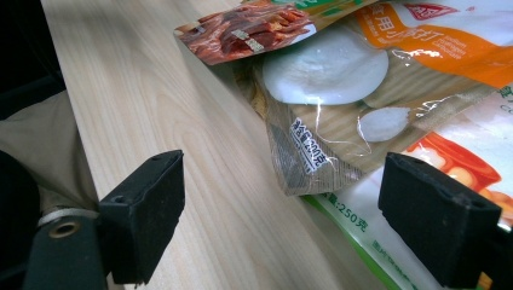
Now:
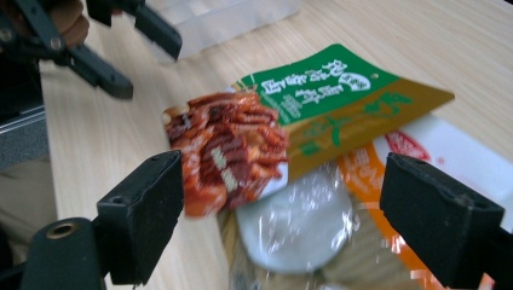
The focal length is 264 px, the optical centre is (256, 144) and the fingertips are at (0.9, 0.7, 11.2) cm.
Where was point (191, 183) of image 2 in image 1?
[215, 55]
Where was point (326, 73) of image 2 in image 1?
out of view
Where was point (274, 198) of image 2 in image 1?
[303, 56]
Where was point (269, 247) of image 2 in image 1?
[305, 88]
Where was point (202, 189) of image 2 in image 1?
[227, 55]
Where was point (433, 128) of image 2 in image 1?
out of view
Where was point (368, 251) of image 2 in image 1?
[411, 78]
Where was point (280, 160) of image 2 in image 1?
[304, 24]
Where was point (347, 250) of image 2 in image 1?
[388, 83]
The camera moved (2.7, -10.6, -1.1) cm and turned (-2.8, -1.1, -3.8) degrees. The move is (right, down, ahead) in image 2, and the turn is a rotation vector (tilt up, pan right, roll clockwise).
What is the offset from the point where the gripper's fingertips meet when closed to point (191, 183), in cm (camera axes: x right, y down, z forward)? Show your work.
Match in image 1: (215, 55)
Lens distortion: small
With the camera's turn undone = (215, 55) rotated by (2.8, 1.1, 3.8) degrees = (226, 38)
Shift in y = 38 − 183 = -145 px
Pixels from centre = 38 − 144 = -106 px
Depth = (focal length × move down − pixels from centre × move ahead) ÷ shift = (264 × (-10.6) − (-106) × (-1.1)) ÷ (-145) = (-2798.4 − 116.6) ÷ (-145) = -2915 ÷ (-145) = 20.1 cm
Right of the camera = (x − centre x) × depth ÷ focal length = (191 − 256) × 20.1 ÷ 264 = -4.9 cm
Down from the camera = (y − centre y) × depth ÷ focal length = (183 − 144) × 20.1 ÷ 264 = 3.0 cm
From the fingertips = (right, down, depth) − fingertips = (-4.9, 3.0, 20.1) − (0.9, 0.7, 11.2) = (-5.8, 2.3, 8.9) cm
Between the fingers? no
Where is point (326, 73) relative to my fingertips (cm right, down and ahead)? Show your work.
Match in image 1: out of view, so can't triangulate
Depth ≈ 29.4 cm
Right of the camera = (x − centre x) × depth ÷ focal length = (326 − 256) × 29.4 ÷ 264 = 7.8 cm
Down from the camera = (y − centre y) × depth ÷ focal length = (73 − 144) × 29.4 ÷ 264 = -7.9 cm
From the fingertips = (right, down, depth) − fingertips = (7.8, -7.9, 29.4) − (0.9, 0.7, 11.2) = (6.9, -8.6, 18.2) cm
Between the fingers? no
